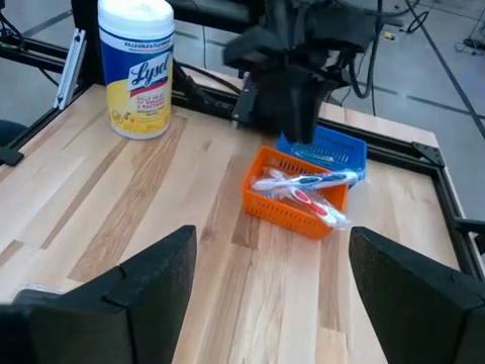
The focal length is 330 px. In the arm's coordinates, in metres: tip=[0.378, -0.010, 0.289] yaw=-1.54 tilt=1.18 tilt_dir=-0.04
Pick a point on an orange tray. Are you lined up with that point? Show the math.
Orange tray: at (268, 208)
Going straight down, the gripper lands: below the image
Offset right in the image ≈ 0.075 m
Offset up in the image ≈ 0.255 m
Image right, in the arm's axes = (cos(yaw), sin(yaw)) = (cos(-1.54), sin(-1.54)) = (0.031, -1.000)
Image up, in the arm's axes = (-sin(yaw), cos(yaw)) = (1.000, 0.031)
Move = offset right × image right + offset up × image up = 0.075 × (0.031, -1.000) + 0.255 × (1.000, 0.031) = (0.257, -0.067) m
Goal = tip + move = (0.378, -0.010) + (0.257, -0.067) = (0.635, -0.077) m
Length of the move = √(0.257² + (-0.067)²) = 0.266 m
Lined up (within 0.02 m)? 0.266 ≥ 0.02, so no
